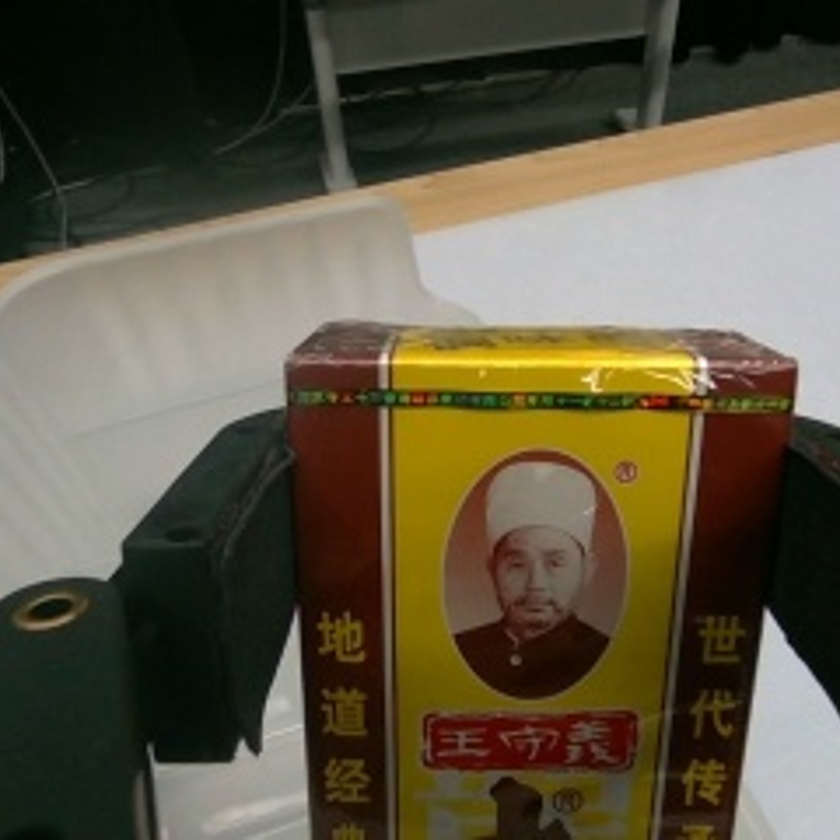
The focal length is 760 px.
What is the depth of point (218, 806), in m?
0.20
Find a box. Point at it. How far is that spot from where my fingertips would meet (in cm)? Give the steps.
Where the fingertips would meet: at (520, 471), depth ≈ 11.4 cm
Box: at (540, 463), depth ≈ 8.4 cm
Ahead = object depth - fingertip depth = 8.4 - 11.4 = -3.0 cm
Right of the fingertips ≈ 0.0 cm
Down from the fingertips ≈ -0.3 cm
Total distance = sqrt(ahead^2 + right^2 + down^2) = sqrt((-3.0)^2 + 0.0^2 + (-0.3)^2) = 3.0 cm
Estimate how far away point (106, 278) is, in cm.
22.8
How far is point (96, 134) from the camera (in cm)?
145.8
